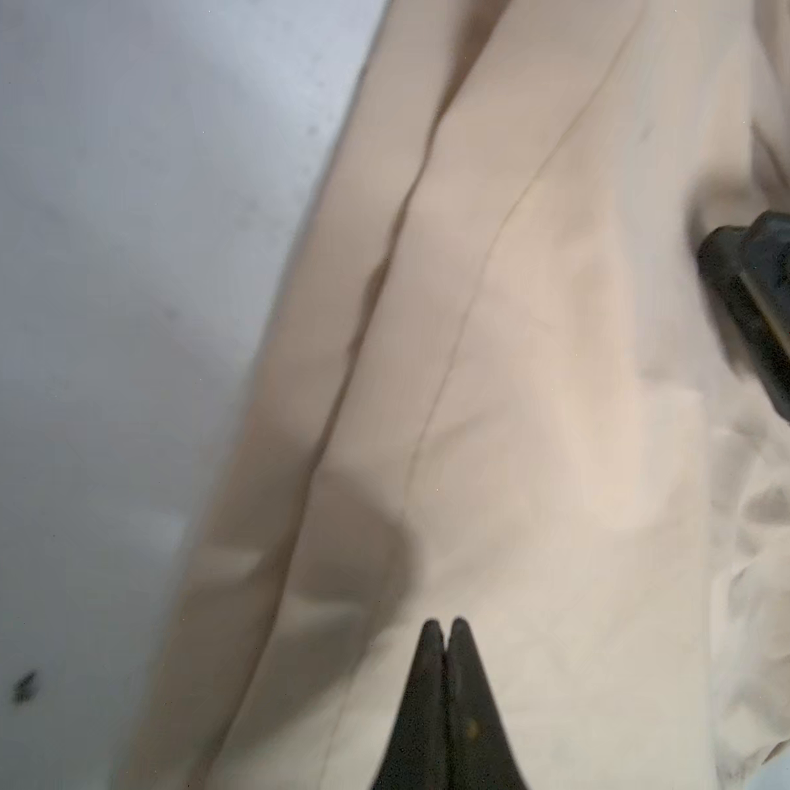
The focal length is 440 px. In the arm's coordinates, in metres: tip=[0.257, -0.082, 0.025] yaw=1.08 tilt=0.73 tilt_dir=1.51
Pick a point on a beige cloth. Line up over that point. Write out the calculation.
Beige cloth: at (517, 453)
Going straight down, the gripper lands at: (405, 610)
Gap right in the image ≈ 0.028 m
Gap up in the image ≈ 0.032 m
Image right, in the arm's axes = (cos(yaw), sin(yaw)) = (cos(1.08), sin(1.08)) = (0.471, 0.882)
Image up, in the arm's axes = (-sin(yaw), cos(yaw)) = (-0.882, 0.471)
Move = gap right · image right + gap up · image up = 0.028 · (0.471, 0.882) + 0.032 · (-0.882, 0.471) = (-0.015, 0.040) m
Target = tip + move = (0.257, -0.082) + (-0.015, 0.040) = (0.242, -0.042) m
Distance to move = √((-0.015)² + 0.040²) = 0.043 m
Lined up before moving (within 0.02 m)? 0.043 ≥ 0.02, so no
